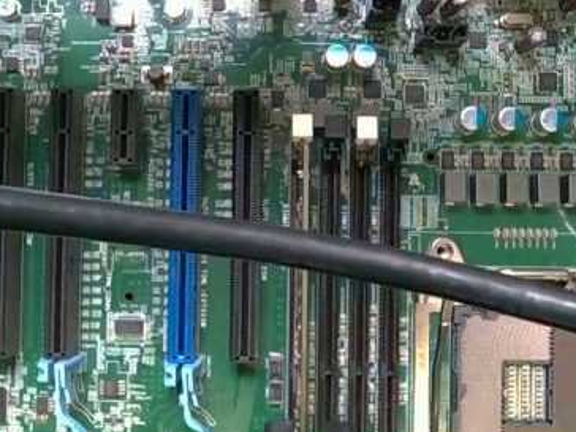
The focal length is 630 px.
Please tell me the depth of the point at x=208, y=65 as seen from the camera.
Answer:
0.215 metres
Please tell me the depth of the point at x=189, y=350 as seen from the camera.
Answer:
0.203 metres
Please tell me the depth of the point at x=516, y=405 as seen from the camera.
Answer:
0.214 metres
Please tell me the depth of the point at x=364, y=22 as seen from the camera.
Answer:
0.217 metres
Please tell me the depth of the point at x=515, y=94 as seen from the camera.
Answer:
0.218 metres
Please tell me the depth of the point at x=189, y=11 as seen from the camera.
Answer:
0.216 metres
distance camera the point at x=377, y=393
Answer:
0.213 metres
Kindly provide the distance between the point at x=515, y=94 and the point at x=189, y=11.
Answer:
0.117 metres
